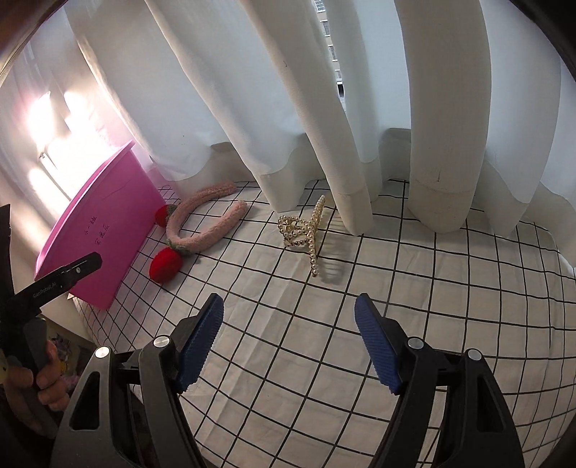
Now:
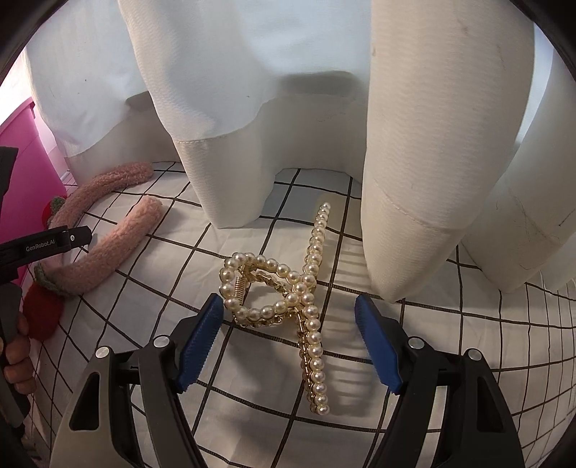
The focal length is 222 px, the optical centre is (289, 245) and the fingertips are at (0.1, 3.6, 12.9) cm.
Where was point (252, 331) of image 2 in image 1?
[291, 251]
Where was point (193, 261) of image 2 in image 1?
[266, 228]
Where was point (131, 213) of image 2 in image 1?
[229, 209]
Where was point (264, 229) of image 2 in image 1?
[299, 210]
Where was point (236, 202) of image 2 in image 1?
[284, 200]
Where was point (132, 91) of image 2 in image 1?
[214, 141]
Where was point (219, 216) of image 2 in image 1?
[277, 207]
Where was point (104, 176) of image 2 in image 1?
[204, 191]
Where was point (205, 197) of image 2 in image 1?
[270, 199]
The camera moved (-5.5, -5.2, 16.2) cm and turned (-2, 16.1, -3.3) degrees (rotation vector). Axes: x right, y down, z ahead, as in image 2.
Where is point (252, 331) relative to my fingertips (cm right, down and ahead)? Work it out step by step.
Match in image 1: (291, 251)
Lens distortion: small
Without the rotation = (291, 251) rotated by (2, -16.1, 3.3) degrees = (227, 242)
Disparity in y = 242 - 331 = -89 px
Pixels from centre = 242 - 245 = -3 px
Depth = (focal length * move down - pixels from centre * move ahead) / disparity = (222 * (-5.2) - (-3) * 16.2) / (-89) = (-1154.4 - (-48.6)) / (-89) = -1105.8 / (-89) = 12.4 cm
Right of the camera ≈ -2.2 cm
Down from the camera ≈ 5.1 cm
Offset = (right, down, depth) - fingertips = (-2.2, 5.1, 12.4) - (0.1, 3.6, 12.9) = (-2.3, 1.5, -0.5) cm
Would closing now pinch that exact spot? maybe
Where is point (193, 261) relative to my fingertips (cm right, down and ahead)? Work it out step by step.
Match in image 1: (266, 228)
Lens distortion: small
Without the rotation = (266, 228) rotated by (2, -16.1, 3.3) degrees = (200, 215)
Disparity in y = 215 - 261 = -46 px
Pixels from centre = 215 - 245 = -30 px
Depth = (focal length * move down - pixels from centre * move ahead) / disparity = (222 * (-5.2) - (-30) * 16.2) / (-46) = (-1154.4 - (-486)) / (-46) = -668.4 / (-46) = 14.5 cm
Right of the camera ≈ -6.7 cm
Down from the camera ≈ 1.1 cm
Offset = (right, down, depth) - fingertips = (-6.7, 1.1, 14.5) - (0.1, 3.6, 12.9) = (-6.8, -2.5, 1.6) cm
Would closing now pinch that exact spot? no
